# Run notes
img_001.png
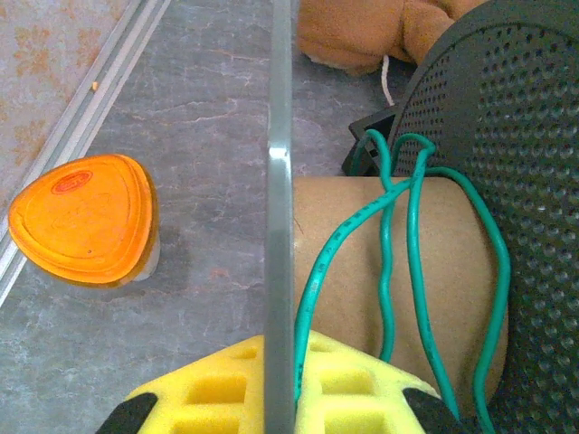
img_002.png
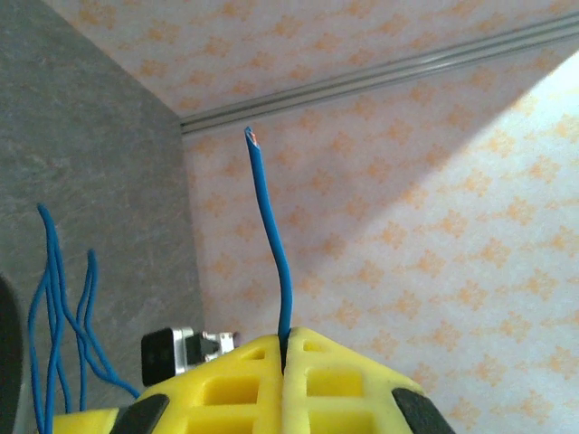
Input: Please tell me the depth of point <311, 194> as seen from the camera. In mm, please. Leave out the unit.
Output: 782
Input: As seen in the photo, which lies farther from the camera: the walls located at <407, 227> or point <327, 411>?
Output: walls located at <407, 227>
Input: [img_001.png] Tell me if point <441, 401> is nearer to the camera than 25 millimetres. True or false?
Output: False.
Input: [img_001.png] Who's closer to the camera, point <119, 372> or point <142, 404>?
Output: point <142, 404>
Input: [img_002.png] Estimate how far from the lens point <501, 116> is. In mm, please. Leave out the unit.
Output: 722
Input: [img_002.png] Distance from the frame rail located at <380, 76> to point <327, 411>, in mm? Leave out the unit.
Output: 798
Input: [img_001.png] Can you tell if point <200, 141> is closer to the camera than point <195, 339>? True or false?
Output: False.
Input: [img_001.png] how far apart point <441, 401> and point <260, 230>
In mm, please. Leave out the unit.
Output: 308
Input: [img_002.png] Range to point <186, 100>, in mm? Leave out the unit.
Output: 762
